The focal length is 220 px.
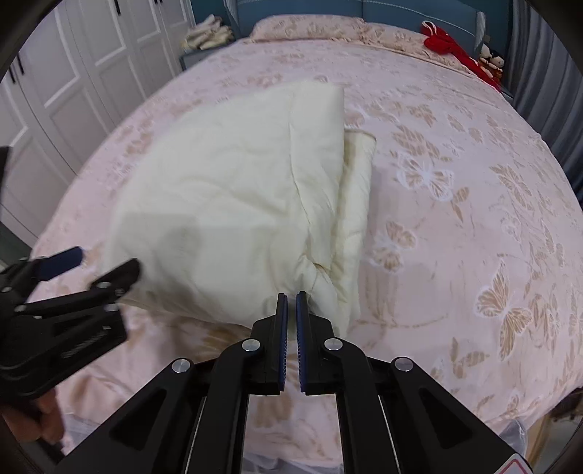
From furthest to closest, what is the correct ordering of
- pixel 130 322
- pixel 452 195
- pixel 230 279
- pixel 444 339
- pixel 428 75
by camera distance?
1. pixel 428 75
2. pixel 452 195
3. pixel 130 322
4. pixel 444 339
5. pixel 230 279

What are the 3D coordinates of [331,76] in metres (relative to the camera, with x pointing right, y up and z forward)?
(0.115, 0.503, 0.530)

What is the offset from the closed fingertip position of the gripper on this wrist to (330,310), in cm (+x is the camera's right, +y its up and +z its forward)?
(2.1, -0.2, -0.2)

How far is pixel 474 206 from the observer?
274mm

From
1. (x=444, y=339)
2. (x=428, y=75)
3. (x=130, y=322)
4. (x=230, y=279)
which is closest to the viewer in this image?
(x=230, y=279)

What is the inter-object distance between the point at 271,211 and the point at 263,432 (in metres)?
0.21

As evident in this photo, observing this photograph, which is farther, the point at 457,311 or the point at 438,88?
the point at 438,88

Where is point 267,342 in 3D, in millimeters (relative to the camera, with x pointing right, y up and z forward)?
(-10, -37, 81)

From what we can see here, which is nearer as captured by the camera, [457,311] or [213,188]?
[213,188]

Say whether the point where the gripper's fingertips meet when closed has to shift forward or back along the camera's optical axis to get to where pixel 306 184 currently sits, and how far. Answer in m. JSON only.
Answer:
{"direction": "forward", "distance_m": 0.022}

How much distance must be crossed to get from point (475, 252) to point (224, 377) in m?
0.33

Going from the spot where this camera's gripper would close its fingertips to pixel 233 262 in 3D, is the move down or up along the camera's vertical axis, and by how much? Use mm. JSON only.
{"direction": "up", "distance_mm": 26}

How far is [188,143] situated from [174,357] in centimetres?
21.9

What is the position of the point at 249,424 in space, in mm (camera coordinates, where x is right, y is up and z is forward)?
(-43, -177, 169)

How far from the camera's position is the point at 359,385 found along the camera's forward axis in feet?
0.18

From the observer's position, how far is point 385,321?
209 mm

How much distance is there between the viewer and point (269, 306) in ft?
0.43

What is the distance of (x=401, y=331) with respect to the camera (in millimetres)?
202

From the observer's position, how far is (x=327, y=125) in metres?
0.17

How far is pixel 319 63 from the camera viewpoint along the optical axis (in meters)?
0.61

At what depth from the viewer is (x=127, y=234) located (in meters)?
0.15

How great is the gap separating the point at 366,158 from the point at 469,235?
0.639ft

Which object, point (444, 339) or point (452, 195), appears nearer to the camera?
point (444, 339)

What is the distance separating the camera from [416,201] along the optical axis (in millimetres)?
282

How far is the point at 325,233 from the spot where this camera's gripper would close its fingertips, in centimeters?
5.0

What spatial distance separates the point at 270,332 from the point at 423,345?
0.19 metres

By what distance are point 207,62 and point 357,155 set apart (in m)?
1.07
